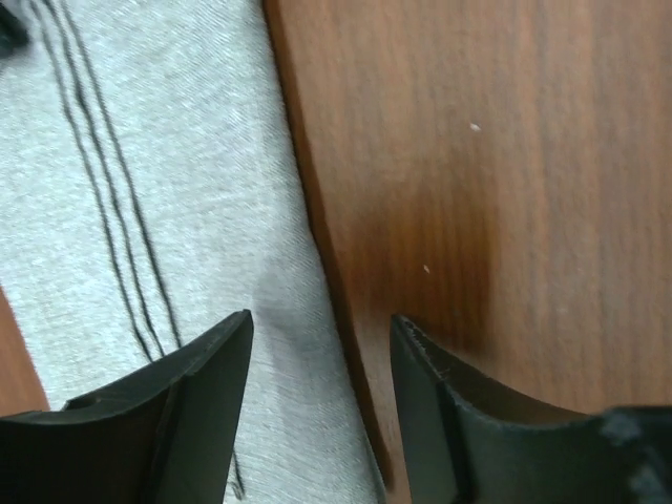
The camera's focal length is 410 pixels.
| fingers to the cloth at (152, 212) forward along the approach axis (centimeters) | 4 |
